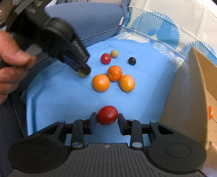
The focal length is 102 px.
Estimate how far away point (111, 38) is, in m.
0.435
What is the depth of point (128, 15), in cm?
43.6
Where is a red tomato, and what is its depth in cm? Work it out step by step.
Position in the image: (107, 115)
Edges: (99, 123), (115, 107)
Size in pixels = √((115 - 99)² + (123 - 107)²) = 23 px
True size ≈ 3.1 cm
Depth = focal length × true size / size in pixels = 102 × 3.1 / 23 = 13.7 cm
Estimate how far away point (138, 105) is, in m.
0.220
